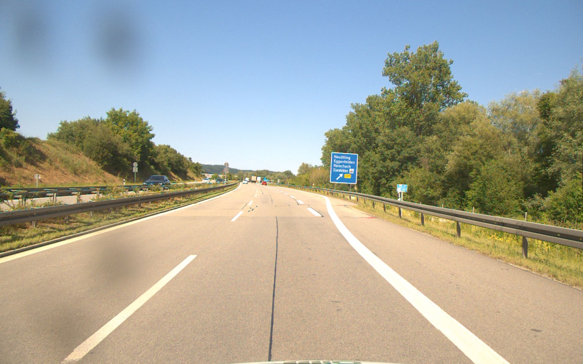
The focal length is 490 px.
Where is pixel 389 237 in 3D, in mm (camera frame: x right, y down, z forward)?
(2568, 1545, 13453)

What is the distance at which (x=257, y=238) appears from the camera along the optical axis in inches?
526

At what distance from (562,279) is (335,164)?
56120 millimetres

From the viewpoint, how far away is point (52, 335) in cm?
492

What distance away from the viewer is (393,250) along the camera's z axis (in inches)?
434

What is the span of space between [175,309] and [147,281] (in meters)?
1.87

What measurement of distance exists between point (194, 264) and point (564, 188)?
30001mm

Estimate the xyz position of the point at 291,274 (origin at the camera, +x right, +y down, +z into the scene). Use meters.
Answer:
(-0.07, 1.51, 8.13)

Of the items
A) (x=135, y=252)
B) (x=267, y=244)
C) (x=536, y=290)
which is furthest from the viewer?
(x=267, y=244)

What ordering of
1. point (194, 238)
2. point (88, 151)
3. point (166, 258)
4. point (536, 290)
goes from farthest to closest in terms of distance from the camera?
point (88, 151)
point (194, 238)
point (166, 258)
point (536, 290)

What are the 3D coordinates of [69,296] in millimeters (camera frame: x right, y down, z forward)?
(-3081, 1518, 6655)

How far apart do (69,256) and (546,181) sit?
132ft

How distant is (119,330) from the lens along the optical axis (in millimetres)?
5207

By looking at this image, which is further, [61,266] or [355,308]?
[61,266]

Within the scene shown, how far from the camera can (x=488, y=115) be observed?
60898 mm

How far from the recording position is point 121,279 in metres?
7.73

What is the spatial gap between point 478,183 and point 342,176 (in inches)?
809

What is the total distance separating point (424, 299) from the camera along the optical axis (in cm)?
643

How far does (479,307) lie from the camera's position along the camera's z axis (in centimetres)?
595

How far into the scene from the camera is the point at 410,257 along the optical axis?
32.6 ft

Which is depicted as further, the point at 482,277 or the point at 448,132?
the point at 448,132

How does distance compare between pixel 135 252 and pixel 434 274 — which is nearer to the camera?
pixel 434 274

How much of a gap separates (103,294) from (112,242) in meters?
6.03
